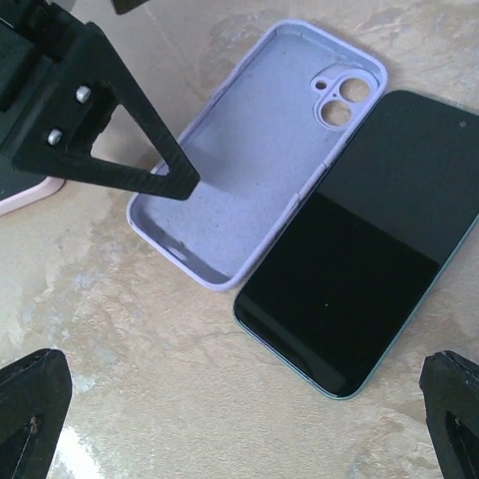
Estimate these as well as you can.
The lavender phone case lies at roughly 225 millimeters from the camera.
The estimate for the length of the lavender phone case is 158 millimeters.
